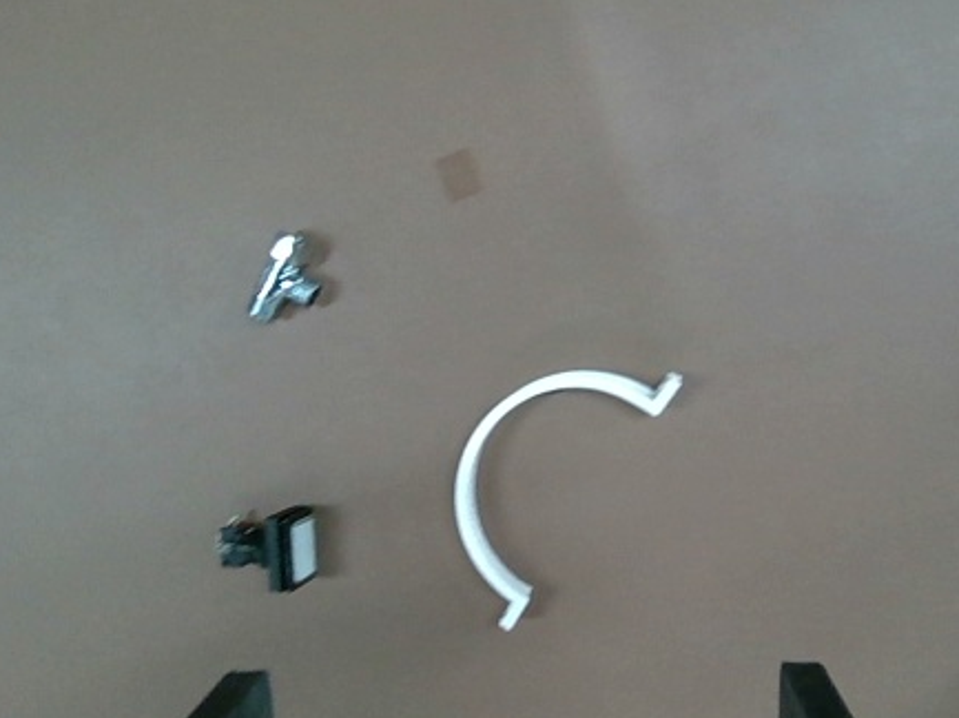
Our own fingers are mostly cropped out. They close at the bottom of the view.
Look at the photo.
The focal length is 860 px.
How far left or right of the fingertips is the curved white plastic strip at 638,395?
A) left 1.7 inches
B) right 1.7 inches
B) right 1.7 inches
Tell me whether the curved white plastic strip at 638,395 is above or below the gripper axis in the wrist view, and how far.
Up 0.2 inches.
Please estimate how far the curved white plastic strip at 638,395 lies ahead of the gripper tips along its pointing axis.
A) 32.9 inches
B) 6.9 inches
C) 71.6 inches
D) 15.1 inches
D) 15.1 inches
